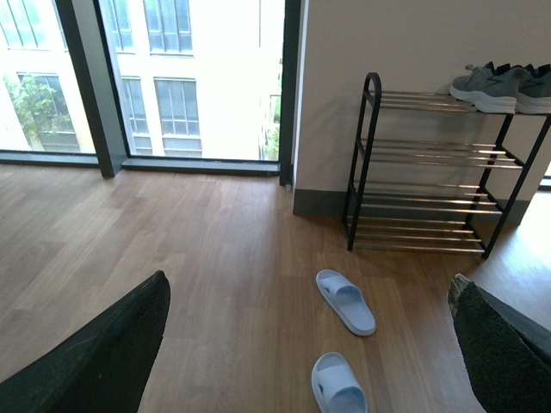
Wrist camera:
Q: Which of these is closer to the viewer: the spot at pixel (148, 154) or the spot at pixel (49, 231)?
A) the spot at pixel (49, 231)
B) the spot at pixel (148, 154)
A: A) the spot at pixel (49, 231)
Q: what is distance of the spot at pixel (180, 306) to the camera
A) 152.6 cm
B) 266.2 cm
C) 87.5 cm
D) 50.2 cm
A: C) 87.5 cm
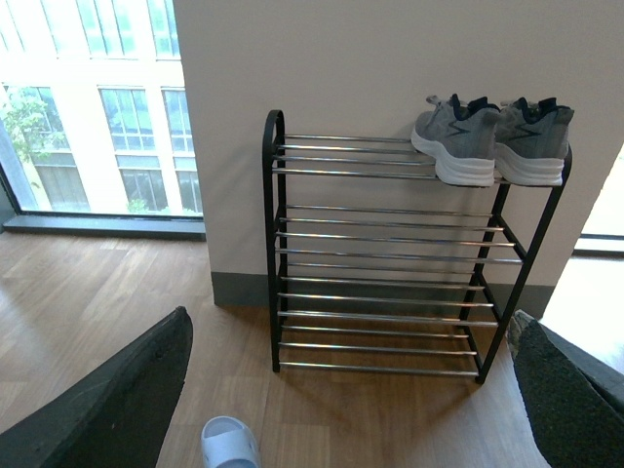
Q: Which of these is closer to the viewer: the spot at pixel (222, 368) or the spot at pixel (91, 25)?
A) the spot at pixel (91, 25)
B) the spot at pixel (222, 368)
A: B) the spot at pixel (222, 368)
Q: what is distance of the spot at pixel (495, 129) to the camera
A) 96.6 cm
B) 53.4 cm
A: B) 53.4 cm
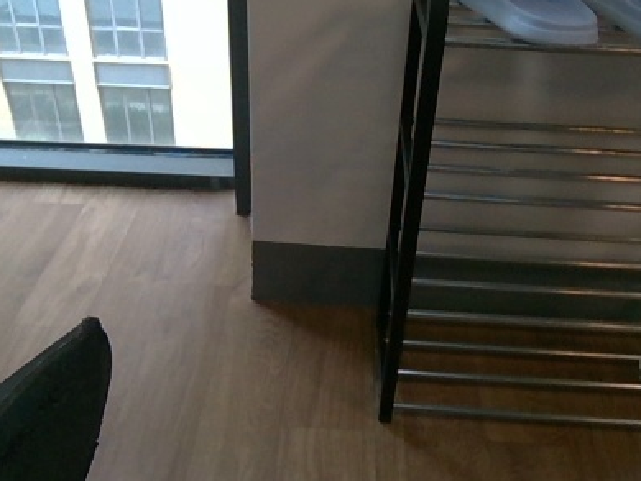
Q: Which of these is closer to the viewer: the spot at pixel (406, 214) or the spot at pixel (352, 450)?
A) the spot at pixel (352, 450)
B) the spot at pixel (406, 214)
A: B) the spot at pixel (406, 214)
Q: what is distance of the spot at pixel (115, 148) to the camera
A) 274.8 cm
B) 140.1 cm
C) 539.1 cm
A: B) 140.1 cm
